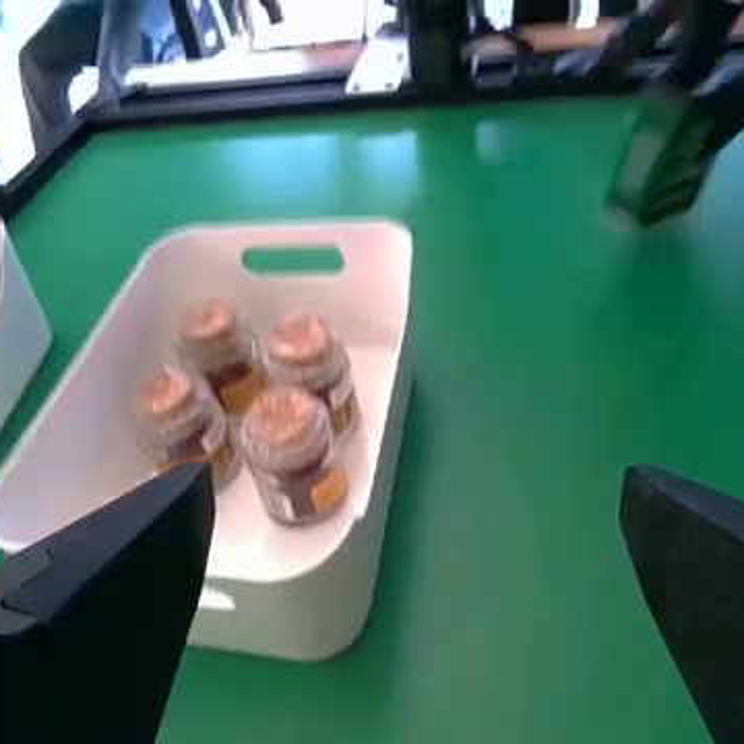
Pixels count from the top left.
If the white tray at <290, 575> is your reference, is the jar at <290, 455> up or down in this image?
up
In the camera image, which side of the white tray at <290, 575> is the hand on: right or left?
right
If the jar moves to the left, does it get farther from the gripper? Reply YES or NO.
YES.
